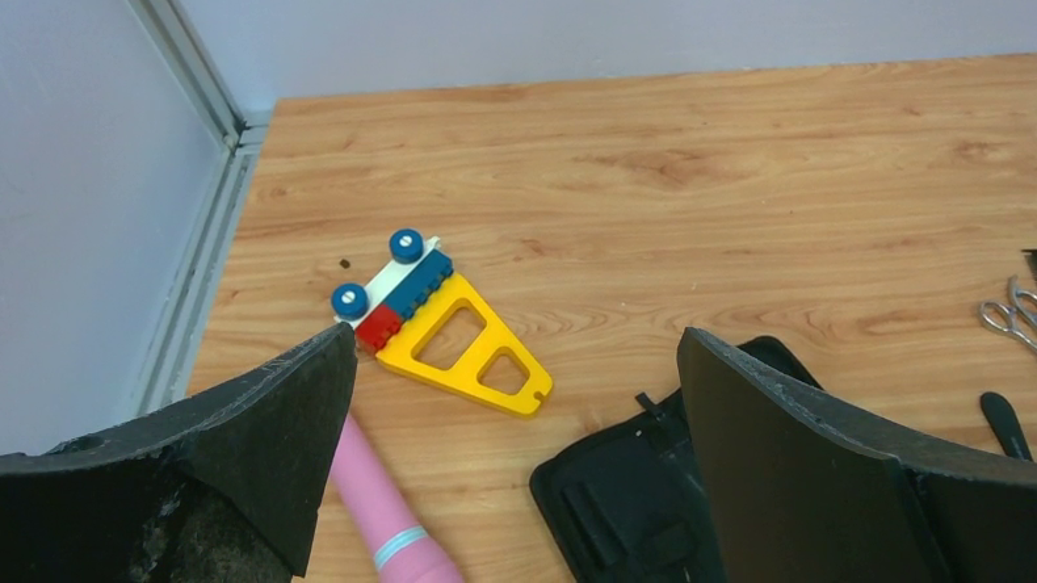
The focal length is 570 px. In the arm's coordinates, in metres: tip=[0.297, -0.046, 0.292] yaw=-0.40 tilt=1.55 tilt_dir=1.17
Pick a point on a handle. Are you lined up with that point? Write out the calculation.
Handle: pixel (996, 409)
Where the gripper would land if it went straight down: (541, 559)
Offset right in the image: about 0.335 m
Offset up in the image: about 0.097 m
Image right, in the arm's axes = (cos(yaw), sin(yaw)) = (cos(-0.40), sin(-0.40)) = (0.921, -0.389)
Image up, in the arm's axes = (-sin(yaw), cos(yaw)) = (0.389, 0.921)
Move = offset right * image right + offset up * image up = 0.335 * (0.921, -0.389) + 0.097 * (0.389, 0.921) = (0.346, -0.041) m
Target = tip + move = (0.297, -0.046) + (0.346, -0.041) = (0.643, -0.087) m
Length of the move = sqrt(0.346^2 + (-0.041)^2) = 0.348 m
Lined up (within 0.02 m)? 0.348 >= 0.02, so no
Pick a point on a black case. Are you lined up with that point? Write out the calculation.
Black case: pixel (617, 494)
Where the gripper would land if it went straight down: (541, 559)
Offset right in the image: about 0.051 m
Offset up in the image: about 0.038 m
Image right, in the arm's axes = (cos(yaw), sin(yaw)) = (cos(-0.40), sin(-0.40)) = (0.921, -0.389)
Image up, in the arm's axes = (-sin(yaw), cos(yaw)) = (0.389, 0.921)
Move = offset right * image right + offset up * image up = 0.051 * (0.921, -0.389) + 0.038 * (0.389, 0.921) = (0.062, 0.015) m
Target = tip + move = (0.297, -0.046) + (0.062, 0.015) = (0.359, -0.031) m
Length of the move = sqrt(0.062^2 + 0.015^2) = 0.064 m
Lined up (within 0.02 m)? 0.064 >= 0.02, so no
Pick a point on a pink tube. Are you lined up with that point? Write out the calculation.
Pink tube: pixel (408, 557)
Where the gripper would land if it went straight down: (541, 559)
Offset right in the image: about -0.079 m
Offset up in the image: about -0.005 m
Image right, in the arm's axes = (cos(yaw), sin(yaw)) = (cos(-0.40), sin(-0.40)) = (0.921, -0.389)
Image up, in the arm's axes = (-sin(yaw), cos(yaw)) = (0.389, 0.921)
Move = offset right * image right + offset up * image up = -0.079 * (0.921, -0.389) + (-0.005) * (0.389, 0.921) = (-0.075, 0.026) m
Target = tip + move = (0.297, -0.046) + (-0.075, 0.026) = (0.222, -0.020) m
Length of the move = sqrt((-0.075)^2 + 0.026^2) = 0.079 m
Lined up (within 0.02 m)? 0.079 >= 0.02, so no
